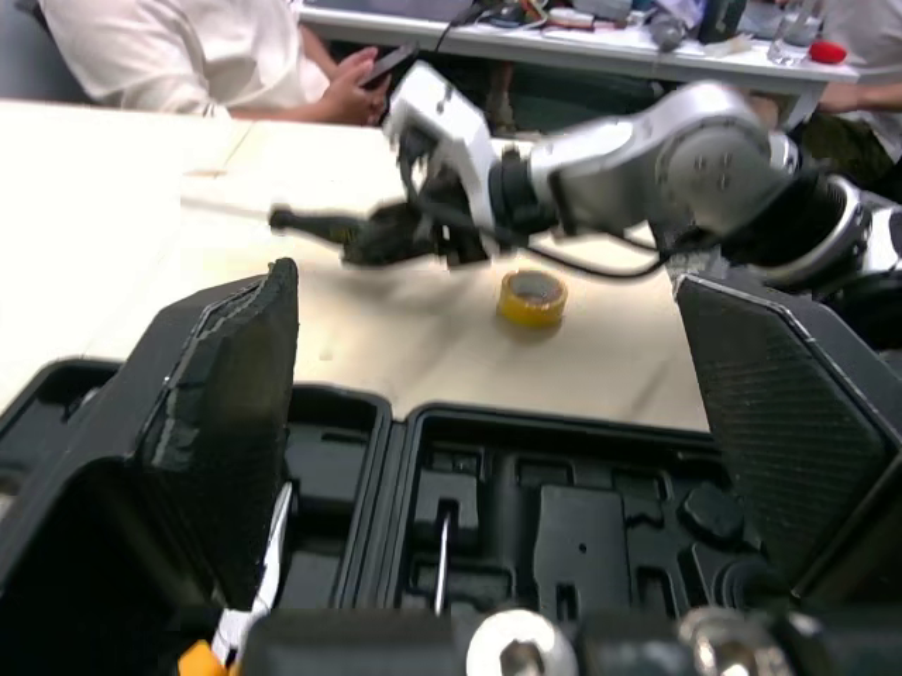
**Question:** Test: the yellow roll width greater than 4.3 inches? Reply YES or NO.
**Answer:** NO

